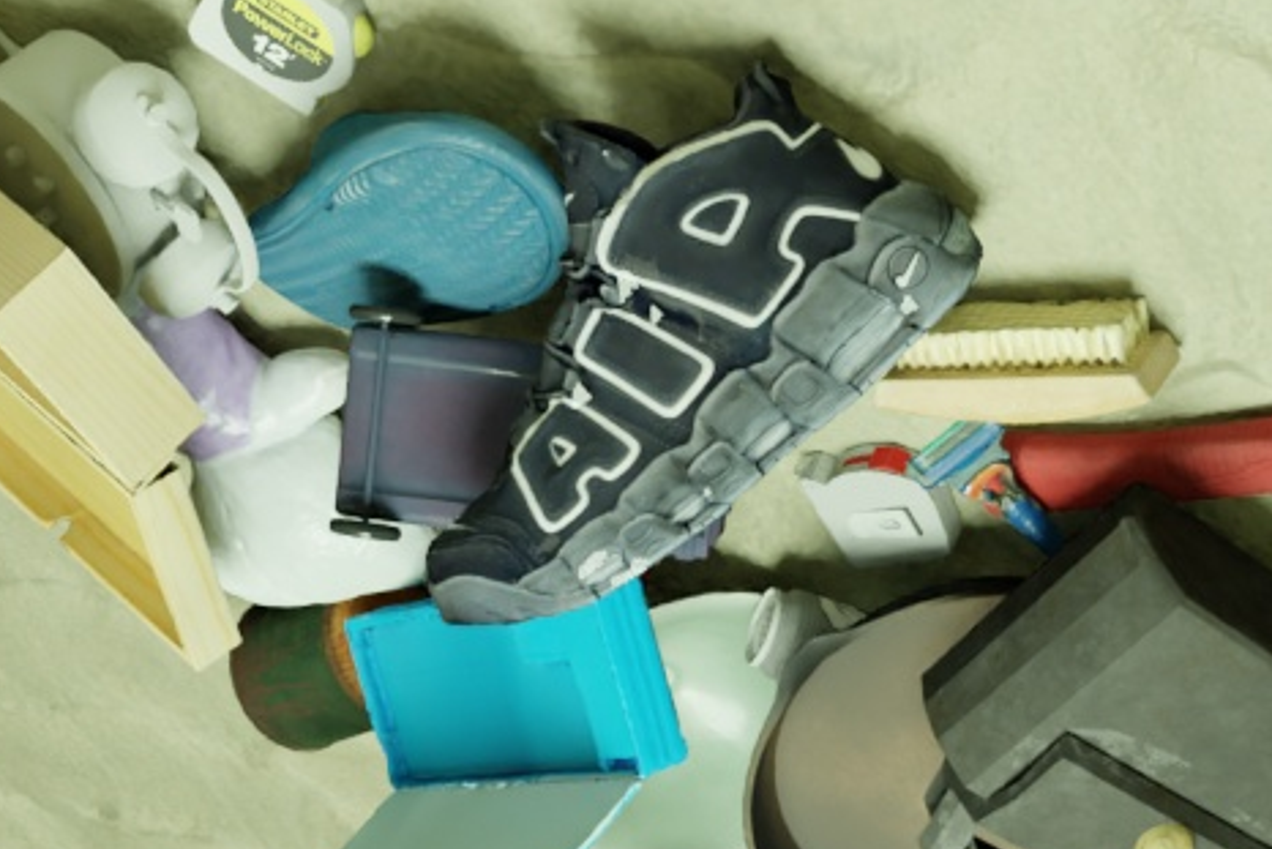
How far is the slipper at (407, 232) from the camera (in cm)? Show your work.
Edge pixels: (249, 220), (567, 220)
Actual size across the view ≈ 13.1 cm
Size in the image = 567 - 249 = 318 px
Focal length ≈ 2500 px
Distance = focal length * actual size / size in the image = 2500 * 13.1 / 318 = 103.0 cm
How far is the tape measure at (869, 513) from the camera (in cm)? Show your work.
Edge pixels: (811, 506), (956, 507)
Actual size across the view ≈ 6.4 cm
Size in the image = sqrt((956 - 811)^2 + (507 - 506)^2) = 145 px
Distance = focal length * actual size / size in the image = 2500 * 6.4 / 145 = 110.3 cm
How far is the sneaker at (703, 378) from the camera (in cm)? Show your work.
Edge pixels: (447, 620), (909, 179)
Actual size across the view ≈ 24.1 cm
Size in the image = sqrt((909 - 447)^2 + (620 - 179)^2) = 639 px
Distance = focal length * actual size / size in the image = 2500 * 24.1 / 639 = 94.3 cm
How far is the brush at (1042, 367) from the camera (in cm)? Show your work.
Edge pixels: (880, 381), (1172, 371)
Actual size across the view ≈ 11.6 cm
Size in the image = sqrt((1172 - 880)^2 + (381 - 371)^2) = 292 px
Distance = focal length * actual size / size in the image = 2500 * 11.6 / 292 = 99.3 cm
